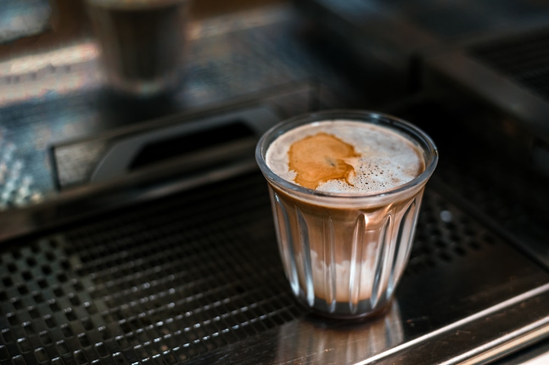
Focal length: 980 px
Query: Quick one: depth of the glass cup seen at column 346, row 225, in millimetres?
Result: 428 mm.
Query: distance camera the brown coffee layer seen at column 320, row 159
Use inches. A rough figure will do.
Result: 18 in.
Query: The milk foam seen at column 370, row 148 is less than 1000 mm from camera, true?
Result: Yes.
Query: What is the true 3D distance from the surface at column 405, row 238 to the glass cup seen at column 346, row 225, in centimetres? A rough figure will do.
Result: 4 cm.
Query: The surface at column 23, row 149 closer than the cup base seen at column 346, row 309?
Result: No.
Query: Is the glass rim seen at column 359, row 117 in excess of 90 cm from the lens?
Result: No.
